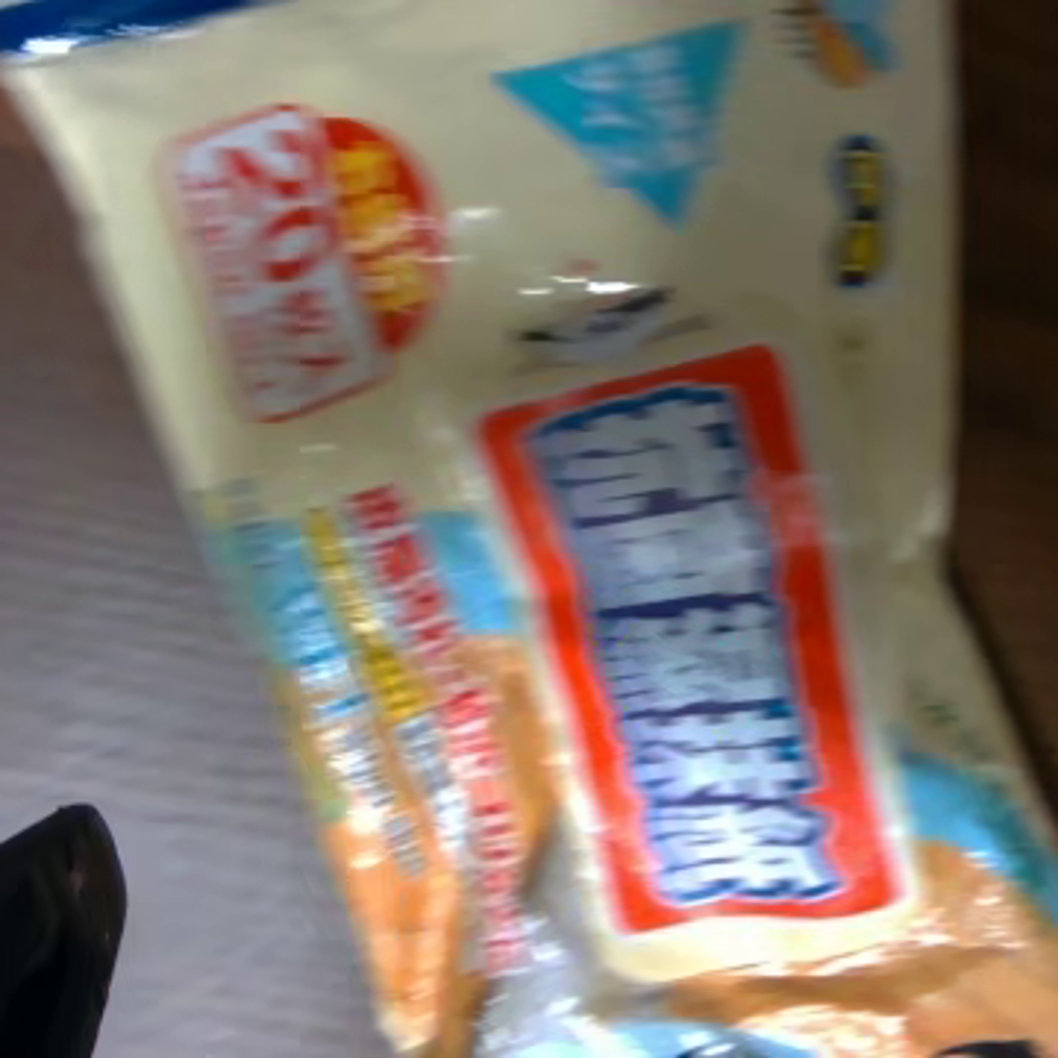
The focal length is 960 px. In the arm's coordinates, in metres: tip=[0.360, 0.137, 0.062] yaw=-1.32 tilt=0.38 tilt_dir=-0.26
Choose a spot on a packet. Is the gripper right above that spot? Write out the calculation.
Packet: pixel (518, 248)
Spot straight below the gripper: (494, 686)
Offset right in the image ~ 0.000 m
Offset up in the image ~ 0.070 m
Image right, in the arm's axes = (cos(yaw), sin(yaw)) = (cos(-1.32), sin(-1.32)) = (0.248, -0.969)
Image up, in the arm's axes = (-sin(yaw), cos(yaw)) = (0.969, 0.248)
Move = offset right * image right + offset up * image up = 0.000 * (0.248, -0.969) + 0.070 * (0.969, 0.248) = (0.068, 0.017) m
New position = tip + move = (0.360, 0.137) + (0.068, 0.017) = (0.428, 0.154) m
Distance to move = sqrt(0.068**2 + 0.017**2) = 0.070 m
Lined up (within 0.02 m)? 0.070 >= 0.02, so no
